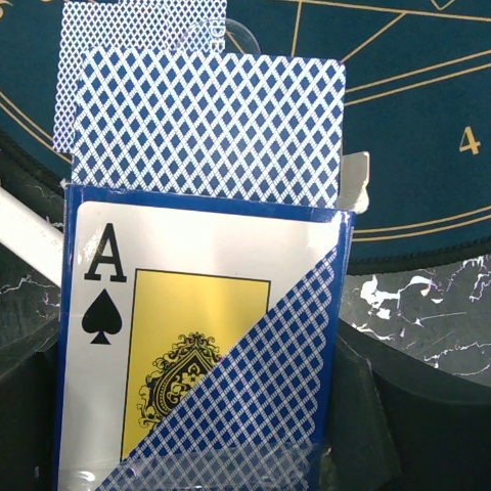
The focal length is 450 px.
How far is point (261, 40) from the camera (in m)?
0.25
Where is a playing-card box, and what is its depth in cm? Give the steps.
Pixel: (203, 276)
Opposite edges: (60, 337), (331, 350)
Apparent size = sqrt((331 - 60)**2 + (350 - 337)**2) = 271 px
Physical size ~ 6.1 cm
Distance from the camera = focal length * physical size / apparent size = 450 * 6.1 / 271 = 10.1 cm
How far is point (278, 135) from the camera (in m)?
0.10
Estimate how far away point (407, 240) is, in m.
0.25
